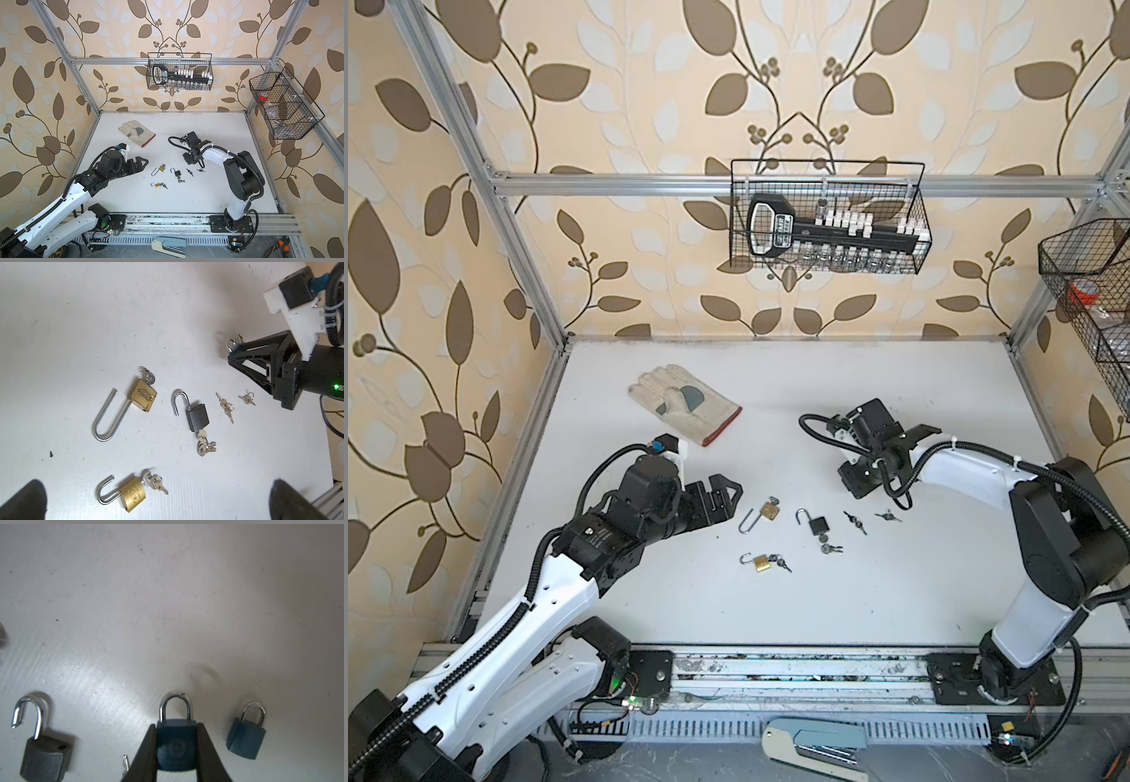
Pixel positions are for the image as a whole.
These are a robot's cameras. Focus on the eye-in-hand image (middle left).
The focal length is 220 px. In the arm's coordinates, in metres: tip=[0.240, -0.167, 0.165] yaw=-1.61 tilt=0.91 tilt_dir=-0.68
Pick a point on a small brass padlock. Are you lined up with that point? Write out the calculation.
Small brass padlock: pixel (131, 494)
Where the gripper would land, going straight down: (56, 453)
Error right in the picture ≈ 0.078 m
Error up in the picture ≈ -0.044 m
Picture right, in the arm's axes = (cos(yaw), sin(yaw)) = (cos(-1.61), sin(-1.61)) = (-0.039, -0.999)
Picture up, in the arm's axes = (-sin(yaw), cos(yaw)) = (0.999, -0.039)
Move = error right × picture right + error up × picture up = 0.078 × (-0.039, -0.999) + (-0.044) × (0.999, -0.039) = (-0.047, -0.076) m
Target = tip + move = (0.240, -0.167) + (-0.047, -0.076) = (0.193, -0.243) m
Length of the move = √((-0.047)² + (-0.076)²) = 0.089 m
Lined up (within 0.02 m)? 0.089 ≥ 0.02, so no
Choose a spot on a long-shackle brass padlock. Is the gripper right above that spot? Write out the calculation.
Long-shackle brass padlock: pixel (141, 400)
Where the gripper would land, going straight down: (56, 453)
Error right in the picture ≈ 0.086 m
Error up in the picture ≈ 0.050 m
Picture right, in the arm's axes = (cos(yaw), sin(yaw)) = (cos(-1.61), sin(-1.61)) = (-0.039, -0.999)
Picture up, in the arm's axes = (-sin(yaw), cos(yaw)) = (0.999, -0.039)
Move = error right × picture right + error up × picture up = 0.086 × (-0.039, -0.999) + 0.050 × (0.999, -0.039) = (0.047, -0.088) m
Target = tip + move = (0.240, -0.167) + (0.047, -0.088) = (0.287, -0.255) m
Length of the move = √(0.047² + (-0.088)²) = 0.100 m
Lined up (within 0.02 m)? 0.100 ≥ 0.02, so no
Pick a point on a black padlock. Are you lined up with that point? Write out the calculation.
Black padlock: pixel (197, 416)
Where the gripper would land, going straight down: (56, 453)
Error right in the picture ≈ 0.179 m
Error up in the picture ≈ 0.032 m
Picture right, in the arm's axes = (cos(yaw), sin(yaw)) = (cos(-1.61), sin(-1.61)) = (-0.039, -0.999)
Picture up, in the arm's axes = (-sin(yaw), cos(yaw)) = (0.999, -0.039)
Move = error right × picture right + error up × picture up = 0.179 × (-0.039, -0.999) + 0.032 × (0.999, -0.039) = (0.025, -0.180) m
Target = tip + move = (0.240, -0.167) + (0.025, -0.180) = (0.265, -0.347) m
Length of the move = √(0.025² + (-0.180)²) = 0.182 m
Lined up (within 0.02 m)? 0.182 ≥ 0.02, so no
